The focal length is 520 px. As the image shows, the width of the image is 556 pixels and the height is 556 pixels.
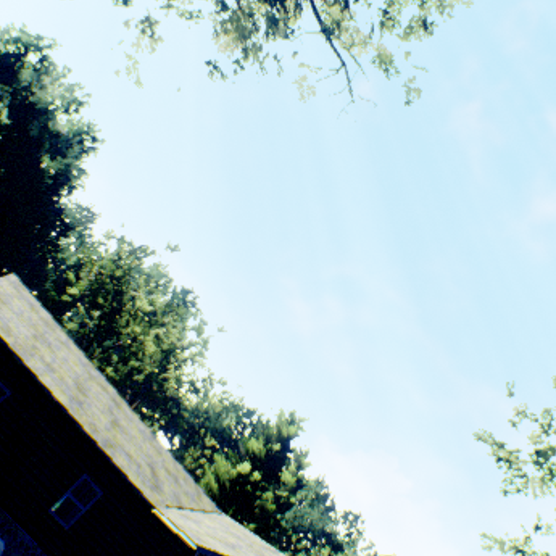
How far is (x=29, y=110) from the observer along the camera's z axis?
7208cm

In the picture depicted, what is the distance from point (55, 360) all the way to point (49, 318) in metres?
3.78

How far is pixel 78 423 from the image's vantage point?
18.6 metres

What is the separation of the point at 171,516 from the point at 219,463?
1760 inches

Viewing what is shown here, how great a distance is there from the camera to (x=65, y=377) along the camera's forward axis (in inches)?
799

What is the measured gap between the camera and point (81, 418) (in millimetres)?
18928

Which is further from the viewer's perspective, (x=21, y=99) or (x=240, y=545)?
(x=21, y=99)

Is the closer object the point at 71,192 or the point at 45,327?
the point at 45,327

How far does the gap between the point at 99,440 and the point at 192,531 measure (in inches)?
179

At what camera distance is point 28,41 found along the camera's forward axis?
78056 mm

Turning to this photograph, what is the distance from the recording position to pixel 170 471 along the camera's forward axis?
24.1m

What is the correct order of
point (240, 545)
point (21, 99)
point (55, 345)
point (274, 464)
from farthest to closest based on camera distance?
point (21, 99)
point (274, 464)
point (55, 345)
point (240, 545)

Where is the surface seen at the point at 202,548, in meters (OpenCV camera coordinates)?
(-2.22, 7.86, 15.83)

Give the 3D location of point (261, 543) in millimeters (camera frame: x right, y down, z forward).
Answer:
(-663, 10921, 22336)

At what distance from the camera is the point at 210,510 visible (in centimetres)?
2564

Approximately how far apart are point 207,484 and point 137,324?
69.2 ft

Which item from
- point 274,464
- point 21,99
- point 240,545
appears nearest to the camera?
point 240,545

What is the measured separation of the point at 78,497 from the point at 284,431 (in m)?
40.3

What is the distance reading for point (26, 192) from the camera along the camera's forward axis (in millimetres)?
65472

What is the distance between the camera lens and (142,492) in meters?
19.3

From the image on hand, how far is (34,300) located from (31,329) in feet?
11.4

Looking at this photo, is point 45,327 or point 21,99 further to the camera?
point 21,99

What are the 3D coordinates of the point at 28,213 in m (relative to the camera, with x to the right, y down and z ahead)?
(-30.69, -8.17, 63.63)
